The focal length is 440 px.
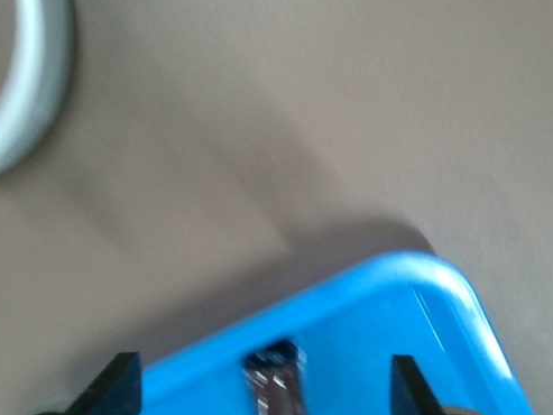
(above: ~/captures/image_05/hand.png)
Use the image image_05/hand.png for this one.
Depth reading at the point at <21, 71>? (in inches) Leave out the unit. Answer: 7.5
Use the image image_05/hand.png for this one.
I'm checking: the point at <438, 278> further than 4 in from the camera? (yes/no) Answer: Yes.
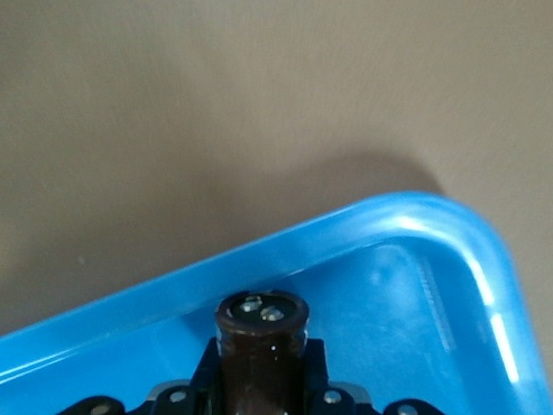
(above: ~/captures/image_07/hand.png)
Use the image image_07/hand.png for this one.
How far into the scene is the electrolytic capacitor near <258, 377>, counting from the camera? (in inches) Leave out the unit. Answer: 5.0
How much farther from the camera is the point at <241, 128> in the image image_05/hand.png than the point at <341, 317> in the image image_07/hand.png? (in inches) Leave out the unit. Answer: 1.7
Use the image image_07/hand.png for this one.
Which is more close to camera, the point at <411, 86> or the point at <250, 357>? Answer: point at <250, 357>
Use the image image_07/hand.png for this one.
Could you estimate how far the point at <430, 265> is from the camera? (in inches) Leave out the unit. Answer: 6.3
